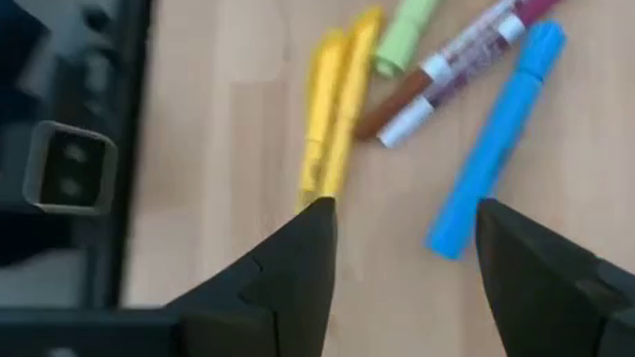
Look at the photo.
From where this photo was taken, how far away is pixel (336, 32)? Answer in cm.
24 cm
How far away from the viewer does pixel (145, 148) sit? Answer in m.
0.28 m
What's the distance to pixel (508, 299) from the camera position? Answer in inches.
3 in
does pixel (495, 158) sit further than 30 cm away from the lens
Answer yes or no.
no
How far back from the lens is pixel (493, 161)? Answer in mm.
196 mm
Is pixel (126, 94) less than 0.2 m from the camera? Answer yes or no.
no
